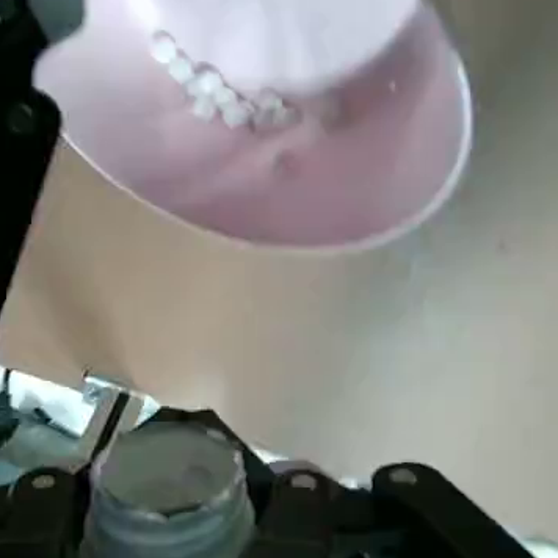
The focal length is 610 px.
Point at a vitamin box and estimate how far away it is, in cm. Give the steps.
Location: (170, 469)
Edge pixels: (88, 510), (253, 510)
Apparent size = 253 − 88 = 165 px
Actual size ≈ 2.7 cm
Depth = focal length × actual size ÷ apparent size = 610 × 2.7 ÷ 165 = 10.0 cm
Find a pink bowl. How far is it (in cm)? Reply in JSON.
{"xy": [267, 83], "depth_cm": 21.3}
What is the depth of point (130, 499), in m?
0.099
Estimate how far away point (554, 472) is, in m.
0.510
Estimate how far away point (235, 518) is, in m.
0.098
